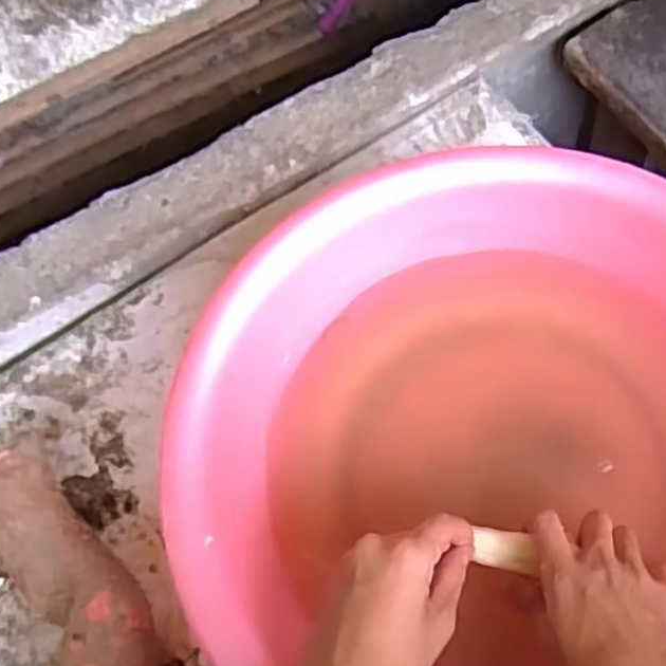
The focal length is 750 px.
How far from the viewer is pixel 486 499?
1.645ft

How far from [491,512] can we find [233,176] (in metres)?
0.37

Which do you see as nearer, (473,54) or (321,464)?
(321,464)

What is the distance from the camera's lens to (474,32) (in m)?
0.72

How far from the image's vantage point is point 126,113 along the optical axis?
1.52m

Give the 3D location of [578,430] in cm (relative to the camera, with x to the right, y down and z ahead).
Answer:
(17.9, 7.1, 51.5)

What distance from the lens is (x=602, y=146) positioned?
817 mm

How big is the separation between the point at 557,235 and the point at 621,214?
47mm

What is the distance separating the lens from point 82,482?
0.59 m

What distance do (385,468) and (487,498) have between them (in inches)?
3.04

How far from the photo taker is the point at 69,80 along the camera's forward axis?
74.0 cm

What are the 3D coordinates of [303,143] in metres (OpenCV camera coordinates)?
(-0.016, -0.158, 0.694)

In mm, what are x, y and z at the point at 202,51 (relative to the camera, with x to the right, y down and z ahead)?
(-215, -502, 1538)

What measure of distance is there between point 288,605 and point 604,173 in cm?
35.2

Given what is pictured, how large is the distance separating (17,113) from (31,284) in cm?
16.0

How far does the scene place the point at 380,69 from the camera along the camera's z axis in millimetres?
721

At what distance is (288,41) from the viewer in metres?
1.55

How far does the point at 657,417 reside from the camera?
51.1cm
